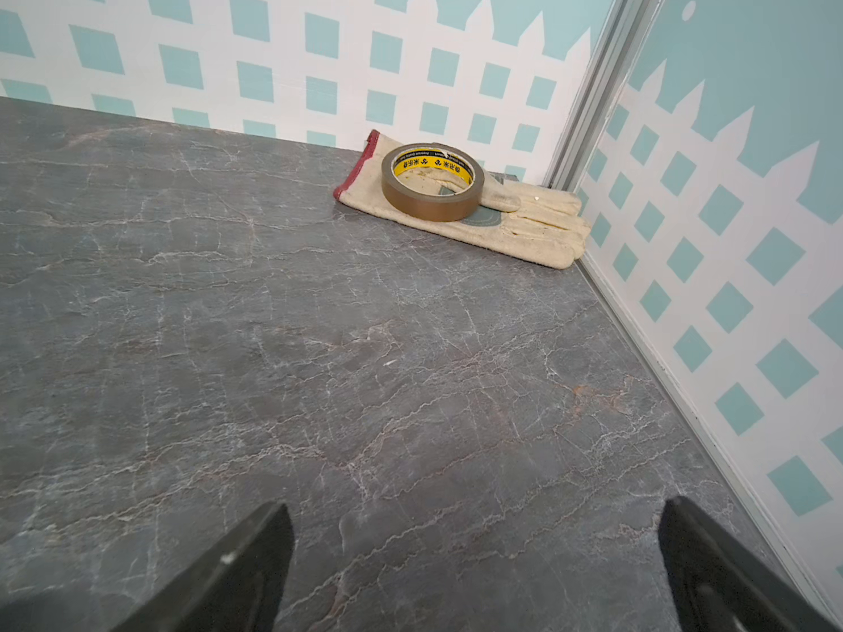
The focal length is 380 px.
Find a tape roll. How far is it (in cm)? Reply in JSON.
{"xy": [437, 208], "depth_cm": 34.4}
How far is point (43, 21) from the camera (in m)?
0.314
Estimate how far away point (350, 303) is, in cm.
26.6
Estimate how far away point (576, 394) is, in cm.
26.7
